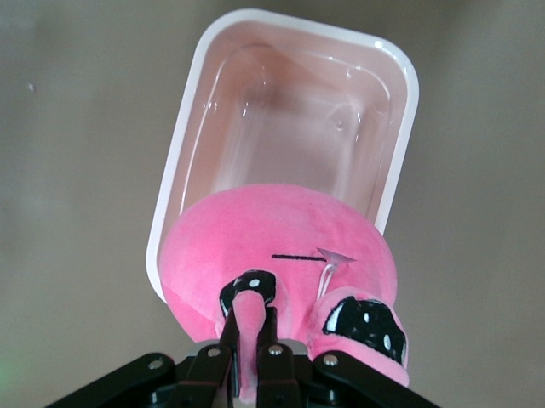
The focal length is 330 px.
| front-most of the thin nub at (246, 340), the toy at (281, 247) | the thin nub |
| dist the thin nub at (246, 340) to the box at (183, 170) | 26.8 cm |
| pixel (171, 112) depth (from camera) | 48.6 cm |
